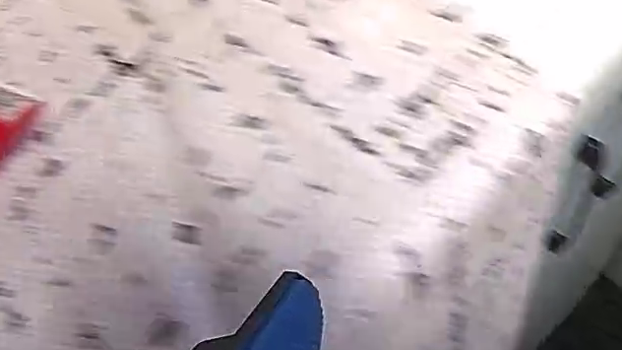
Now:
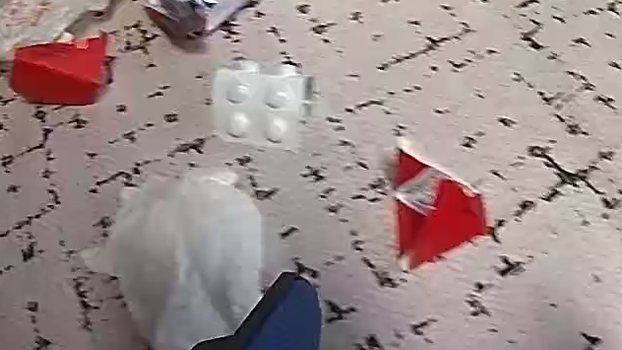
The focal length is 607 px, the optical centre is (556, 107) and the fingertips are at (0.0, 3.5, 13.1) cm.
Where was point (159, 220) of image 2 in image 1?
out of view
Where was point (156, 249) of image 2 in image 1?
out of view
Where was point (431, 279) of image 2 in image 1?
out of view
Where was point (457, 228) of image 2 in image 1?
[16, 139]
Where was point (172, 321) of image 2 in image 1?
out of view
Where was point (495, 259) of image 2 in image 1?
[45, 163]
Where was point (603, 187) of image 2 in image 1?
[155, 71]
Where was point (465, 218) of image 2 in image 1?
[24, 129]
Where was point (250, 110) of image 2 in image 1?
out of view
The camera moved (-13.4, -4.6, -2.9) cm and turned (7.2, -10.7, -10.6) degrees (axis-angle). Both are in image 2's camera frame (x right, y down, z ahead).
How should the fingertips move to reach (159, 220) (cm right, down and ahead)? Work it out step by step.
Match in image 1: out of view, so can't triangulate
Estimated depth: about 17.4 cm
Right of the camera: about -13.7 cm
Down from the camera: about 3.9 cm
Offset = (right, down, depth) - fingertips = (-13.7, 3.9, 17.4) - (0.0, 3.5, 13.1) = (-13.7, 0.4, 4.3) cm
Would the fingertips close on that exact spot? no
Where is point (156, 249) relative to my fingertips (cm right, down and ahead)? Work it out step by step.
Match in image 1: out of view, so can't triangulate
Estimated depth: about 16.7 cm
Right of the camera: about -13.4 cm
Down from the camera: about 4.8 cm
Offset = (right, down, depth) - fingertips = (-13.4, 4.8, 16.7) - (0.0, 3.5, 13.1) = (-13.4, 1.3, 3.6) cm
Would the fingertips close on that exact spot? no
